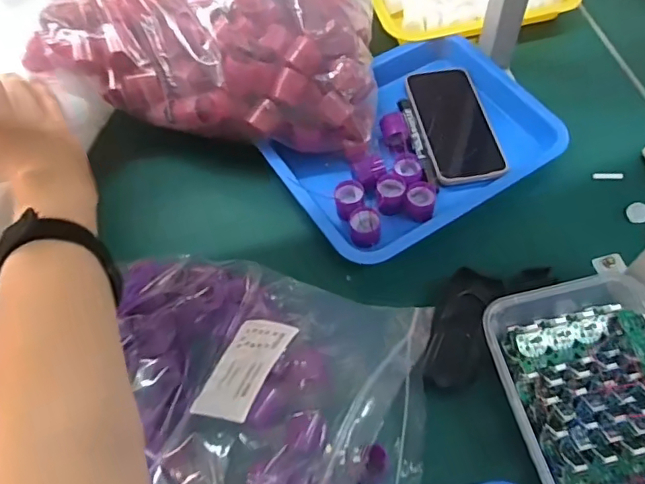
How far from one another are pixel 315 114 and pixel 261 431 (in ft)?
1.00

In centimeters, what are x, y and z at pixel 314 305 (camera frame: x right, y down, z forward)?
(-0.5, 5.6, 44.2)

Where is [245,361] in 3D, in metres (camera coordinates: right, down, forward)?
(-0.053, 0.084, 0.356)

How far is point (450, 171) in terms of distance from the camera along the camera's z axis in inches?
29.37

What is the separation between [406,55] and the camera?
0.61 m

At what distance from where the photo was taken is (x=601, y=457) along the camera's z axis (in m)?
0.34

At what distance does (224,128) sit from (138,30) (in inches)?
4.50

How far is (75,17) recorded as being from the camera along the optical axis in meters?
0.51

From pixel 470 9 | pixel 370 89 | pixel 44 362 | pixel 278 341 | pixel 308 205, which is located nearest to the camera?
pixel 44 362

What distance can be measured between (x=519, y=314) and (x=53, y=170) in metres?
0.37

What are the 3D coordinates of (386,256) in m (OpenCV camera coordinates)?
(0.060, 0.014, 0.460)

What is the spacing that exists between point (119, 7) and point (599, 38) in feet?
1.81

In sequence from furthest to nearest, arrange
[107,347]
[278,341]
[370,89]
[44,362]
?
[370,89]
[278,341]
[107,347]
[44,362]

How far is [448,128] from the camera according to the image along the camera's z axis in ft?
2.37

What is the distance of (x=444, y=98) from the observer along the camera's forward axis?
0.71m

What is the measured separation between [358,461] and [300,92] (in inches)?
13.47

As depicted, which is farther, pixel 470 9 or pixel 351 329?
pixel 470 9

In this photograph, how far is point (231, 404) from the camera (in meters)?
0.33

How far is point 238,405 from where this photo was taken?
32.7cm

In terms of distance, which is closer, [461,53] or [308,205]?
[308,205]

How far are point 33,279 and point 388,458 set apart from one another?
0.27 meters

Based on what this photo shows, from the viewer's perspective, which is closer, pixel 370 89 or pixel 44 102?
pixel 44 102

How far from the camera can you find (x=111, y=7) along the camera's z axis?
51.2 centimetres
